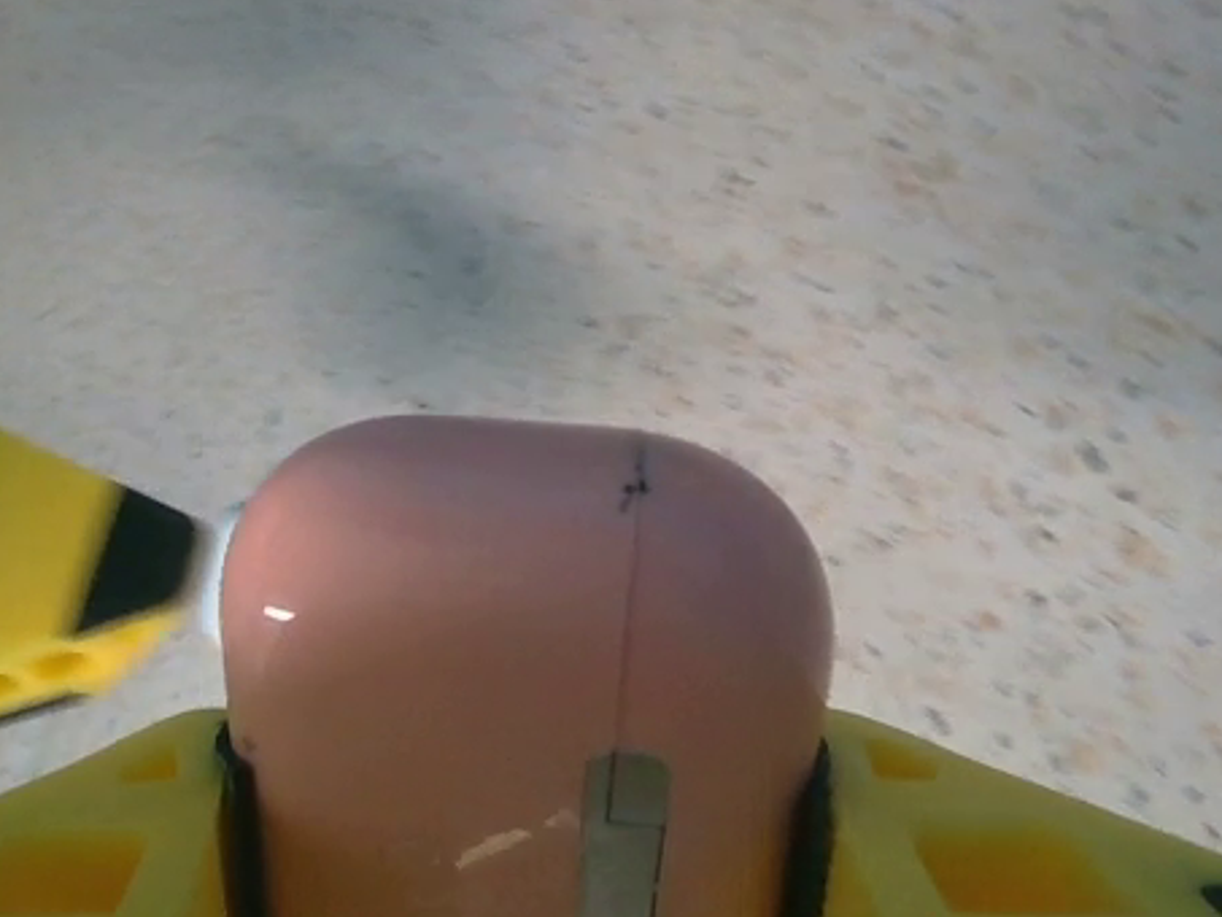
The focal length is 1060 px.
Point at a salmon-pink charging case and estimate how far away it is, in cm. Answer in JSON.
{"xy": [532, 654], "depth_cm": 6.7}
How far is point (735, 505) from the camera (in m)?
0.072
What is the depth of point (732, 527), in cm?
7.0
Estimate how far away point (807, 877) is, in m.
0.063
